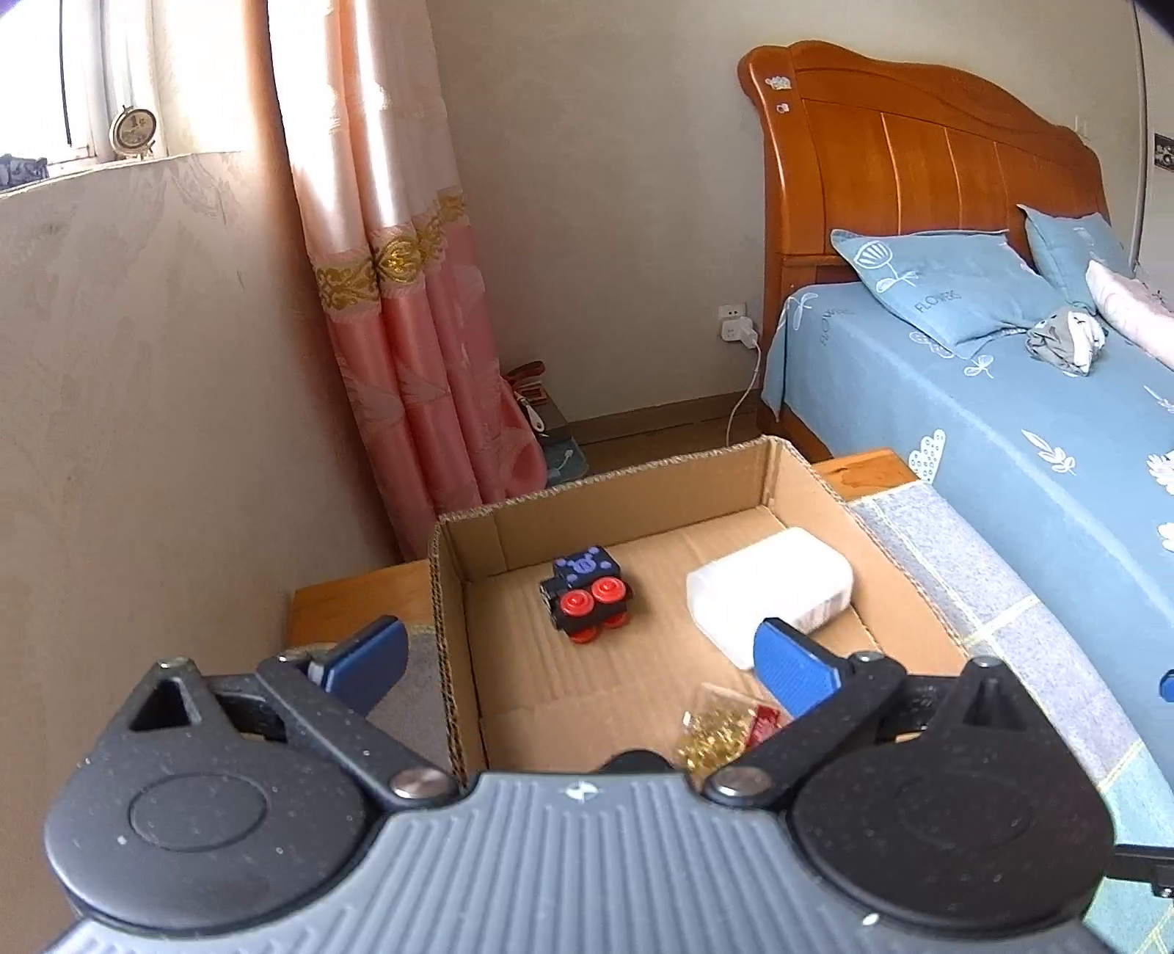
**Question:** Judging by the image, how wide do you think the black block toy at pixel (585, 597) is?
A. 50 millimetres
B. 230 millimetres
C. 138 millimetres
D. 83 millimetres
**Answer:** A

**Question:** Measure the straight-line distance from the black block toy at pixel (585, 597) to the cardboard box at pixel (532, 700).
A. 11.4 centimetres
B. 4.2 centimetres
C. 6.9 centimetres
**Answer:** C

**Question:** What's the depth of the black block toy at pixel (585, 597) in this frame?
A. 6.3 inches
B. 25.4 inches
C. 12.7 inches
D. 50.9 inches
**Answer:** C

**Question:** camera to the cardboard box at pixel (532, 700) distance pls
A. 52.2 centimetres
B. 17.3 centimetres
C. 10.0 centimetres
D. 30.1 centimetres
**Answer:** D

